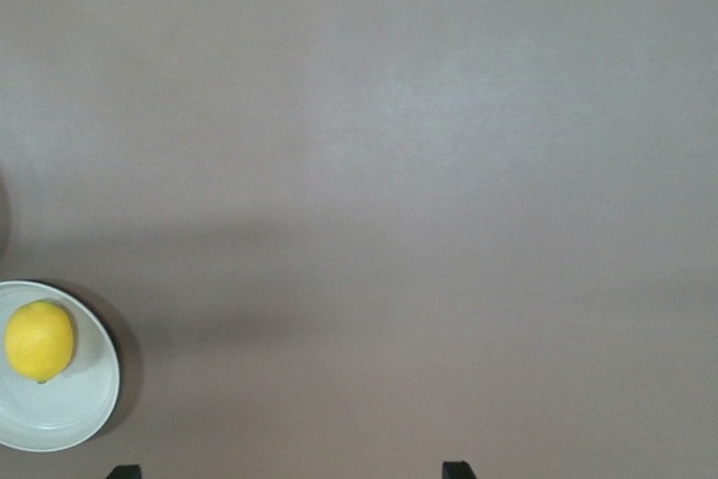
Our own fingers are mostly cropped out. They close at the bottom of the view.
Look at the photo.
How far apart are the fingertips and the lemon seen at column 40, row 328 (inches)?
17.7
